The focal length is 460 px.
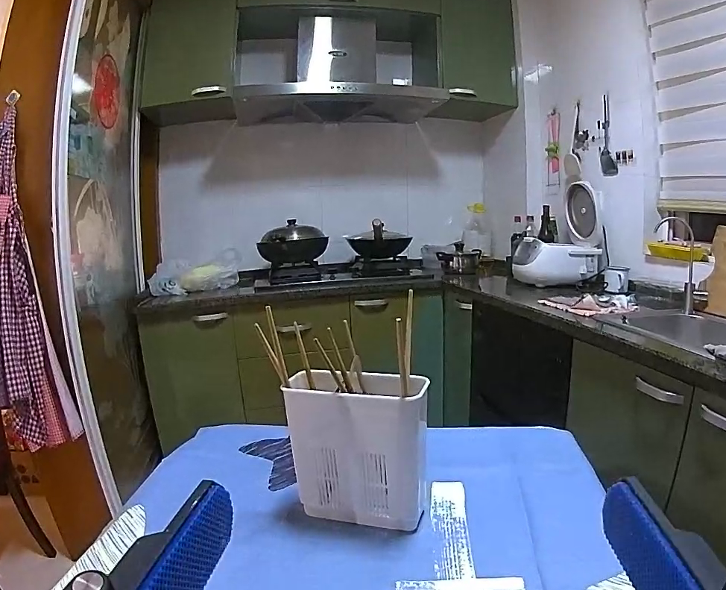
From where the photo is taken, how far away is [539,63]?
1924 mm

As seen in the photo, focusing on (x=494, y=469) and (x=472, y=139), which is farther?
(x=472, y=139)

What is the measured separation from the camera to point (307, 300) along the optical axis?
1.801 meters

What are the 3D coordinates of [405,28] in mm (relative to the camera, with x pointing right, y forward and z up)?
(175, 2077, 1379)

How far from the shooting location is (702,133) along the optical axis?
45.96 inches

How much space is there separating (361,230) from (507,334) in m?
1.161

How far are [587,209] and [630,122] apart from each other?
1.294 feet

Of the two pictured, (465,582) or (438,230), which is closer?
(465,582)

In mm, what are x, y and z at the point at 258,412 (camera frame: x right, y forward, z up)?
(-440, 1829, -475)

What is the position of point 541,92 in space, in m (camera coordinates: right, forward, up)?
(0.824, 1.958, 1.007)

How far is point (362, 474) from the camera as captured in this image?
434 mm

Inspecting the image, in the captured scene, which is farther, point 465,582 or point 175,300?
point 175,300

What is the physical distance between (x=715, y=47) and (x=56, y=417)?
236.4 cm

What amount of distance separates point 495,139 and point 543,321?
57.24 inches

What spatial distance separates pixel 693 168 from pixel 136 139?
217.2 cm

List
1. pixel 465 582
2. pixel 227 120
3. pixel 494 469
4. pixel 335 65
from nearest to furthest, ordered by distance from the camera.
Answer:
1. pixel 465 582
2. pixel 494 469
3. pixel 335 65
4. pixel 227 120

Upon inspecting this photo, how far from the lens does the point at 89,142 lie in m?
1.281

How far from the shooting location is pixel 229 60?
1.756 meters

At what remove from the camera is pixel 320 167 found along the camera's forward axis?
2.267m

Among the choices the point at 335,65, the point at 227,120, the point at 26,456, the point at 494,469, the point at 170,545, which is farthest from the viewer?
the point at 227,120

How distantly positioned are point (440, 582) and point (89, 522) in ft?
4.503

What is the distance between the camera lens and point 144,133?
1.881 meters

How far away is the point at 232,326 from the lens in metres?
1.753
